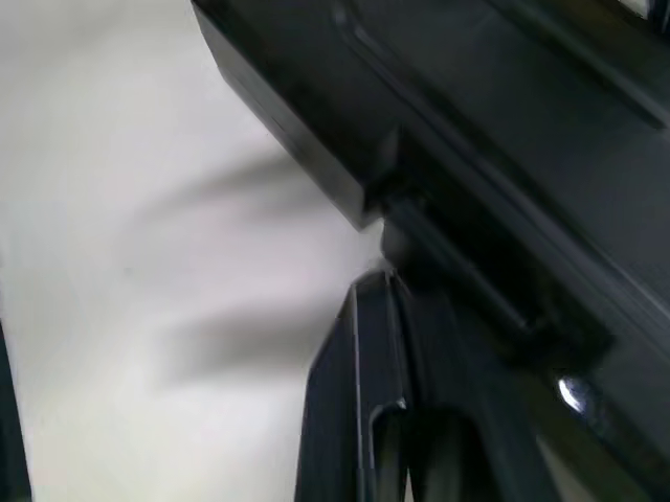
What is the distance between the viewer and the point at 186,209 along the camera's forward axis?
114 millimetres

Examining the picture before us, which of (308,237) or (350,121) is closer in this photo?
(350,121)

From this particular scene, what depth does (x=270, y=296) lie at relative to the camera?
0.106m

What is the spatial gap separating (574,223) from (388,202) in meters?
0.032

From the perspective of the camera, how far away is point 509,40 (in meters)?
0.082

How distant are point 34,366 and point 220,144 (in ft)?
0.249

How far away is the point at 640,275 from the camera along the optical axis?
6.7 cm

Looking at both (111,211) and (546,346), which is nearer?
(546,346)

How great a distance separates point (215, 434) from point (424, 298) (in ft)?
0.196

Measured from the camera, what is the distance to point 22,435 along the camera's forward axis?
103 mm

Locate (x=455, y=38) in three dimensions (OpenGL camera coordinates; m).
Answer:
(0.025, 0.042, -0.082)

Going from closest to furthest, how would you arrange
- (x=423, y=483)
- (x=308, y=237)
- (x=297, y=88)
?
(x=423, y=483), (x=297, y=88), (x=308, y=237)

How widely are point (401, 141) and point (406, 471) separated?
5.6cm

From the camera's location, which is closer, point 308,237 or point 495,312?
point 495,312

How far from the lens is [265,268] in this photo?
10.8 centimetres

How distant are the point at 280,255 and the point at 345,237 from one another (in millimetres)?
18

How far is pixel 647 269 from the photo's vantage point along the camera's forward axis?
0.067 m

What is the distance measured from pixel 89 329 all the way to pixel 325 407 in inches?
3.06

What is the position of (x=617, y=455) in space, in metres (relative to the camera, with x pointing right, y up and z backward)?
(0.046, -0.033, -0.065)

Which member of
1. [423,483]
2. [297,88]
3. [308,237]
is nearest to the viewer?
[423,483]

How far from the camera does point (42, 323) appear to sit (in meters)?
0.108

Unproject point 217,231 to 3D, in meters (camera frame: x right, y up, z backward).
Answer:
(-0.030, 0.005, -0.112)

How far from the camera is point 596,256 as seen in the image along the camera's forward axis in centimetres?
6.7
